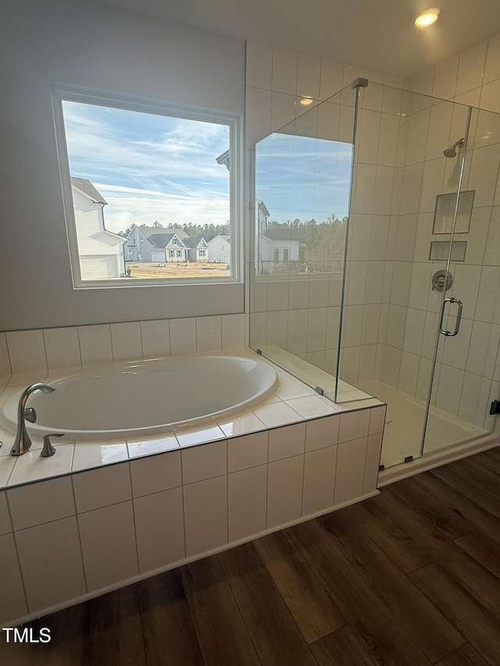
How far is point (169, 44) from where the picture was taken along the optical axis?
1922mm

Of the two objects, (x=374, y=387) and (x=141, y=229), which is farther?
(x=374, y=387)

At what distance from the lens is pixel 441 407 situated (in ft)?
7.99

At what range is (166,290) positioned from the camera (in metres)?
2.23

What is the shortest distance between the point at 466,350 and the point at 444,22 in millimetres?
1964

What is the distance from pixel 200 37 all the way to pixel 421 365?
2.64 meters

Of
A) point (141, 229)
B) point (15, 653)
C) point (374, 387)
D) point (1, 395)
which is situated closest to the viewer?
point (15, 653)

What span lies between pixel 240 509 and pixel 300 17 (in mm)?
2561

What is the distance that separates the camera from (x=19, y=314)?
1.91m

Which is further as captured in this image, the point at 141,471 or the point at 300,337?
the point at 300,337

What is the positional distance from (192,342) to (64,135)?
1436 millimetres

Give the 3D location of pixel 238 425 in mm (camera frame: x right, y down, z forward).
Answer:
(-50, 408, 1470)

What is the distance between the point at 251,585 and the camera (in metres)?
1.29

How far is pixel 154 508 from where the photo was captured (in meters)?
1.28

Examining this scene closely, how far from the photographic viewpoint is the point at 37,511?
3.67 ft

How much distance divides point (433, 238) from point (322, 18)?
1.53 meters

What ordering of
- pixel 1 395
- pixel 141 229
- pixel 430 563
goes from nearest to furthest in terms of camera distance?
pixel 430 563
pixel 1 395
pixel 141 229

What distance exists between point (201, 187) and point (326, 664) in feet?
8.05

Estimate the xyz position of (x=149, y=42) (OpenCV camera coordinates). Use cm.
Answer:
(-57, -164, 188)

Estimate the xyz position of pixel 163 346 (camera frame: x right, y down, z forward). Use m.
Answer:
(-0.60, 0.09, 2.29)

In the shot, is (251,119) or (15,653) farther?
(251,119)

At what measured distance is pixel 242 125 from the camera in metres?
2.22

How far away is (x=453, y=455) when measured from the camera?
2.08 metres
